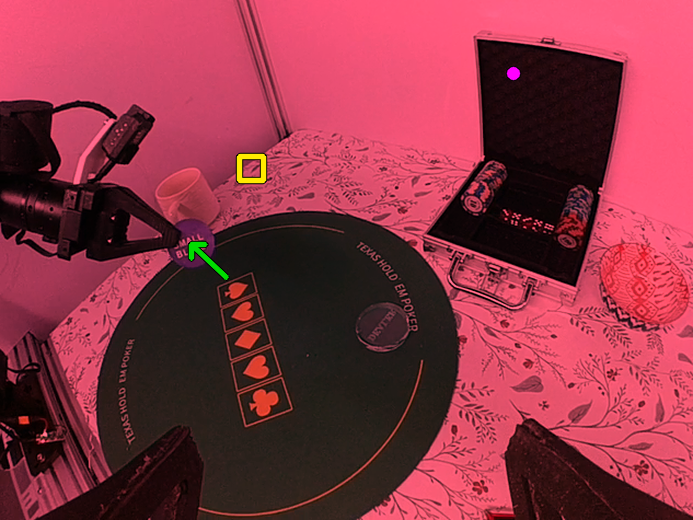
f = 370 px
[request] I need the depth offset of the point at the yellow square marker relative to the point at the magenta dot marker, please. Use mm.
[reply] 334 mm
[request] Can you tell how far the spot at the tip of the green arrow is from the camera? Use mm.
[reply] 327 mm
